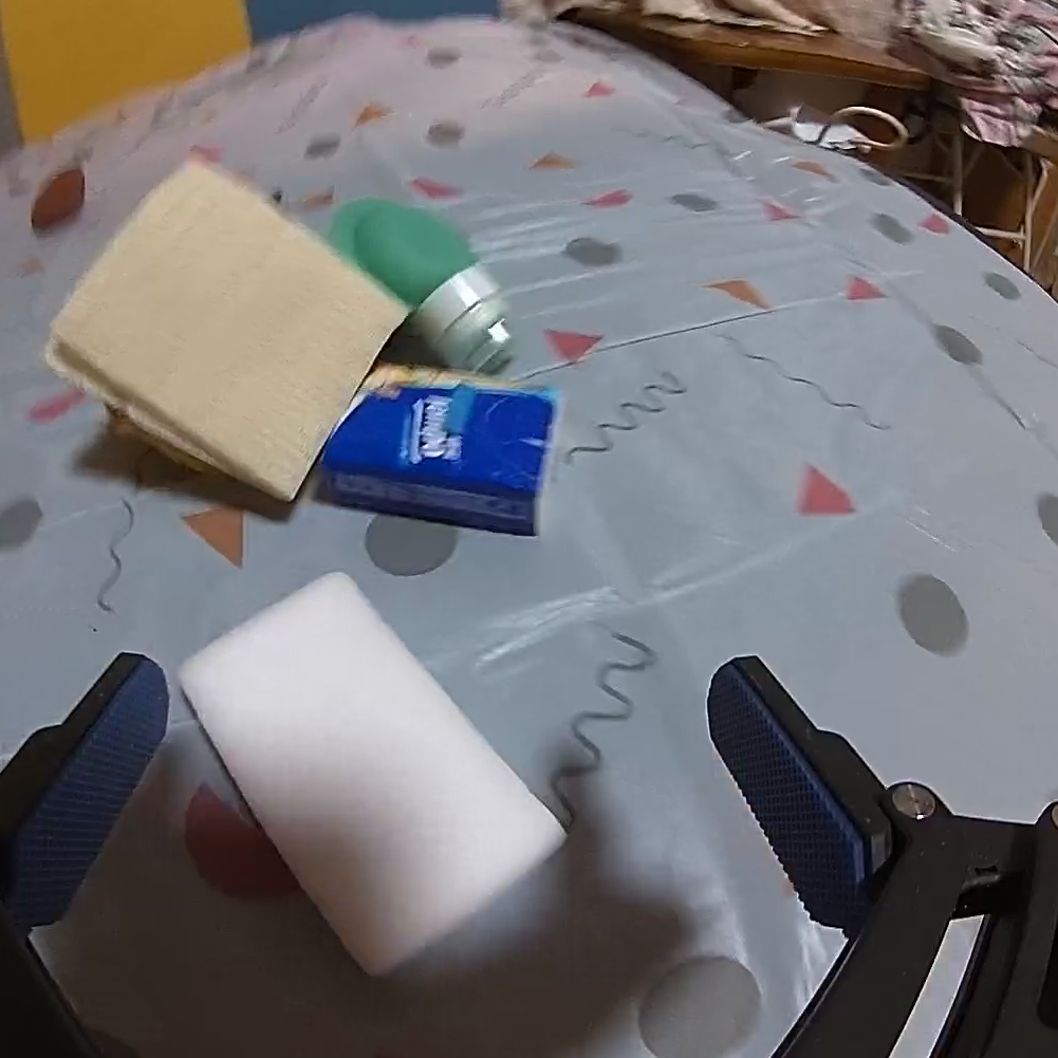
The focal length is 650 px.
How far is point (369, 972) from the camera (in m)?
0.124
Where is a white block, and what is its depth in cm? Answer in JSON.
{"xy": [369, 786], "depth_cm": 15.0}
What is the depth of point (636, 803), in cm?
15.0
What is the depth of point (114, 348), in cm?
19.3
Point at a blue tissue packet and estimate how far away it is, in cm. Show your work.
Position in the image: (443, 459)
Endpoints: (334, 433), (544, 466)
Size in pixels = √((544 − 334)² + (466 − 433)²) = 213 px
Real size ≈ 7.1 cm
Distance from the camera = focal length × real size ÷ size in pixels = 650 × 7.1 ÷ 213 = 21.7 cm
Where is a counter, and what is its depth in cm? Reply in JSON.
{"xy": [813, 364], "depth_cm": 26.3}
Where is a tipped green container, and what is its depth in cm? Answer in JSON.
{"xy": [432, 279], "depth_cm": 24.7}
